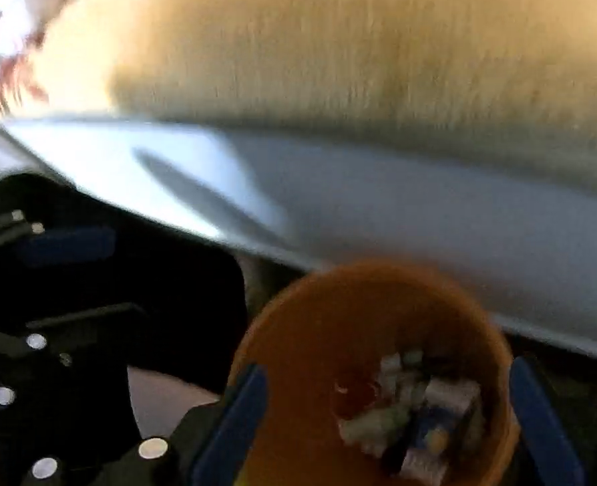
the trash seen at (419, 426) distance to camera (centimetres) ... 46
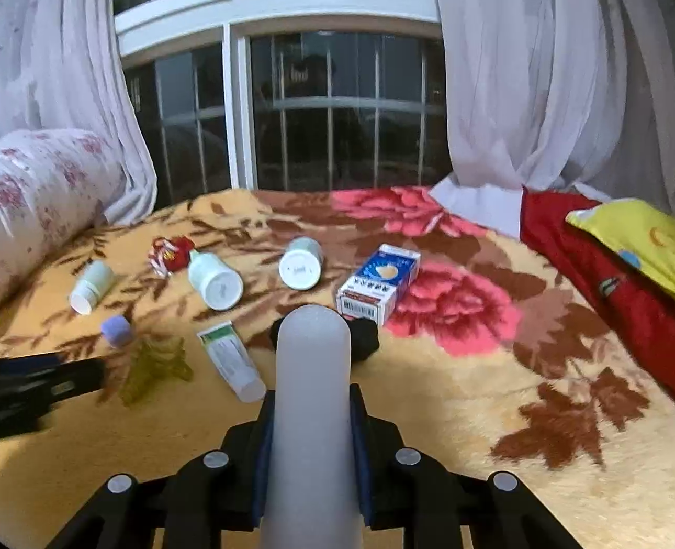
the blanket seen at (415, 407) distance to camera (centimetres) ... 22
